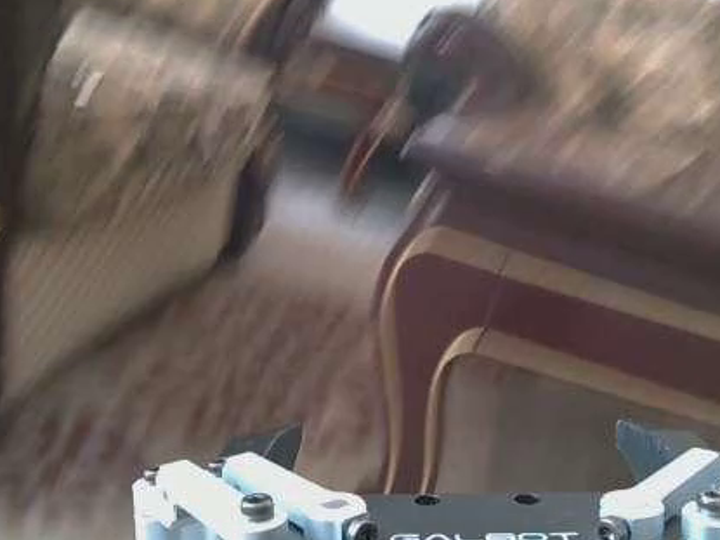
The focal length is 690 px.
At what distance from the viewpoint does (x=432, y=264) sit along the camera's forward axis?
22.83 inches

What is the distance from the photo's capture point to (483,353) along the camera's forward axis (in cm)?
59.2

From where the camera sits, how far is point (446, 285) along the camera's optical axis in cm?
58.3

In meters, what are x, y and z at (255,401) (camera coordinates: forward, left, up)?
(0.944, 0.140, -0.180)

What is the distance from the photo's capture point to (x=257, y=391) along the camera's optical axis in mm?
965

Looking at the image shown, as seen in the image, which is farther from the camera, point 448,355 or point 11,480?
point 11,480

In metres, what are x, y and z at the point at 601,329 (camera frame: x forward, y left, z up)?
(0.557, -0.202, -0.050)

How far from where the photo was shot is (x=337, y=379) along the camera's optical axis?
102.8 cm

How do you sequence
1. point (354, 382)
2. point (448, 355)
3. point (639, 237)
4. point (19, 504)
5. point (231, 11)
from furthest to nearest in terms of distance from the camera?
point (231, 11) > point (354, 382) > point (19, 504) > point (448, 355) > point (639, 237)

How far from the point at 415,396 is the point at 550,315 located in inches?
6.08

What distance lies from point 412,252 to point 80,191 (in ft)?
1.11

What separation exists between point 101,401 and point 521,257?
0.58 meters

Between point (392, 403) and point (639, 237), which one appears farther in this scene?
point (392, 403)

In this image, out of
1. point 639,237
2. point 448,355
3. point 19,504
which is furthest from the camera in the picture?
point 19,504

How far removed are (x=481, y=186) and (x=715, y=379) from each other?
254mm

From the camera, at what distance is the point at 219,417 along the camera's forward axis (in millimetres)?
900

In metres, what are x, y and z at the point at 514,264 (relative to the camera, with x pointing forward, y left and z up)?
(0.556, -0.128, 0.004)

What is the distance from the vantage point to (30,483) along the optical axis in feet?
2.39

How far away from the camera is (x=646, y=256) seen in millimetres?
516

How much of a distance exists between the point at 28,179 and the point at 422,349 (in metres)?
0.39

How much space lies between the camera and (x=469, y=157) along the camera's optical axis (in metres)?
0.53

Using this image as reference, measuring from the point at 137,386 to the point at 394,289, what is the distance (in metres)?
0.46

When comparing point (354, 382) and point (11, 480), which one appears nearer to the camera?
point (11, 480)
